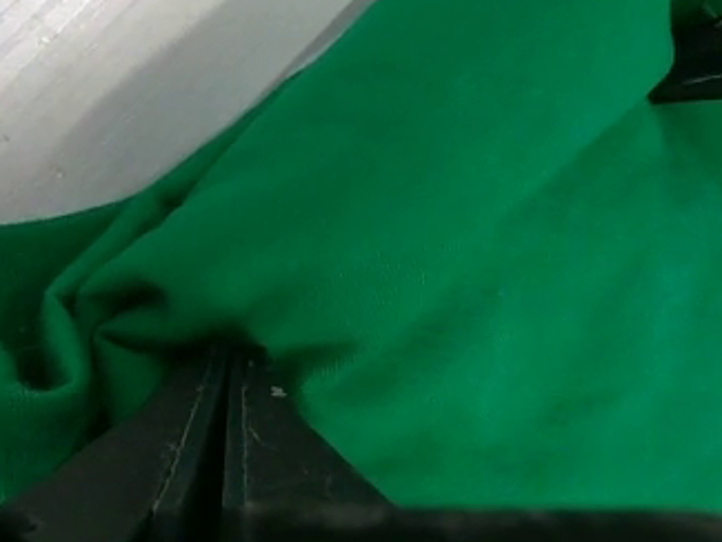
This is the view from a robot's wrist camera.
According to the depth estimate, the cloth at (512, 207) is 6.4 inches from the camera.
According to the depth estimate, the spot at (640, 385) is 7.3 inches from the camera.
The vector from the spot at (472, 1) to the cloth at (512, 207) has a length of 1.5 inches.
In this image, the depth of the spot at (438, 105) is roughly 5.5 inches.
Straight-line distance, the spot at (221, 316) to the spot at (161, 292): 0.4 inches.
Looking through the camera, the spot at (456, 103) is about 5.6 inches away.
